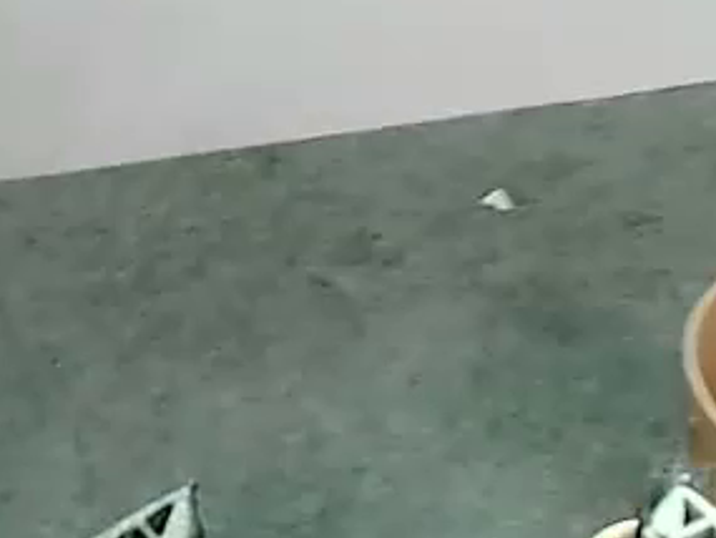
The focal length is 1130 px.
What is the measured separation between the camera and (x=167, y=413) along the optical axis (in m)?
0.440

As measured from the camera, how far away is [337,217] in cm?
49.5

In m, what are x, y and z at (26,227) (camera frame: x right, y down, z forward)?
(-0.150, -0.019, 0.506)

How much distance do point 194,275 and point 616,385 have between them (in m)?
0.178

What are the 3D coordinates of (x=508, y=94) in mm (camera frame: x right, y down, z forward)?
(67, -78, 522)

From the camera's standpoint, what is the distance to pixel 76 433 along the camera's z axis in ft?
1.435

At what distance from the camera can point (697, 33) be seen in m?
0.508

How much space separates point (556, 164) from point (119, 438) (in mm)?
221

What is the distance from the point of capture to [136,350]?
0.460m

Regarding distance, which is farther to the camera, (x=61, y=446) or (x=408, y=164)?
(x=408, y=164)

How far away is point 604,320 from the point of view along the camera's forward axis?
453 millimetres

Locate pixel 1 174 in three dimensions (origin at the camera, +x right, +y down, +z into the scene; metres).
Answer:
(-0.167, -0.044, 0.523)

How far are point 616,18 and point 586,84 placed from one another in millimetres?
35

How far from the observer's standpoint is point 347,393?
17.34 inches

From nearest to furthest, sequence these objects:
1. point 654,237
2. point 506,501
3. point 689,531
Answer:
1. point 689,531
2. point 506,501
3. point 654,237

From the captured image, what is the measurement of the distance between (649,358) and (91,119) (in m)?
0.258

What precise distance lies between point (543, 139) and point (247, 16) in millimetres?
142

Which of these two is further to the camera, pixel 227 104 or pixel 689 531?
pixel 227 104

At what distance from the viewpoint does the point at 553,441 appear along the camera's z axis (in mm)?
422

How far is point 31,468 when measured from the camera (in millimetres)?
429

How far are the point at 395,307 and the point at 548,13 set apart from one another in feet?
0.459

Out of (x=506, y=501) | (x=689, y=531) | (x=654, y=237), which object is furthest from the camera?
(x=654, y=237)
